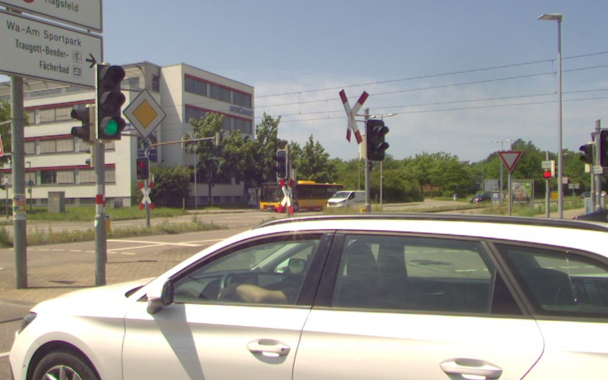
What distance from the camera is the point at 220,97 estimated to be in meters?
67.6

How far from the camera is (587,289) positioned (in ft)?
8.75

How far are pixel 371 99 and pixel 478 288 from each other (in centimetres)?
1285

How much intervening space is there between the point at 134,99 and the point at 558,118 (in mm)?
14472

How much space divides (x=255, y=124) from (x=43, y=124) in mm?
27607

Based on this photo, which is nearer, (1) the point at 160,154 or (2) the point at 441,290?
(2) the point at 441,290

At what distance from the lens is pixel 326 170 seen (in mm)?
74182

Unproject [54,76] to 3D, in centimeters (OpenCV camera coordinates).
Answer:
(-468, -205, 1018)

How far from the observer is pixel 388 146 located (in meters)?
14.1

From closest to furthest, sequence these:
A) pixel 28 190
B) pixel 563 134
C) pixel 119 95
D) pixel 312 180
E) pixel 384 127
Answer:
pixel 119 95, pixel 384 127, pixel 563 134, pixel 28 190, pixel 312 180

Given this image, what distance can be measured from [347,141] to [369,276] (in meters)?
10.9

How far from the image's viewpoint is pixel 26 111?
49249 mm

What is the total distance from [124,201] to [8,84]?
24.0 metres

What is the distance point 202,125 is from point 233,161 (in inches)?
220

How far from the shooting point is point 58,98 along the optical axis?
187 feet

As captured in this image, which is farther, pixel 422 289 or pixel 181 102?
pixel 181 102

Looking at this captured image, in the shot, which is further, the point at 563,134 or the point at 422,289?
the point at 563,134

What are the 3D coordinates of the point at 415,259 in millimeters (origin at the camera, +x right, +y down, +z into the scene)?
(497, 307, 2699)

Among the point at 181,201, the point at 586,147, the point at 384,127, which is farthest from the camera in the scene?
the point at 181,201

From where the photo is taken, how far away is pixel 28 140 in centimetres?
5873

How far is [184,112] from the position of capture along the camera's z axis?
60343mm

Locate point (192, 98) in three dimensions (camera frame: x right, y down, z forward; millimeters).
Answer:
(-12347, -9665, 61640)

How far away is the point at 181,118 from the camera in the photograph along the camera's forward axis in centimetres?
6005
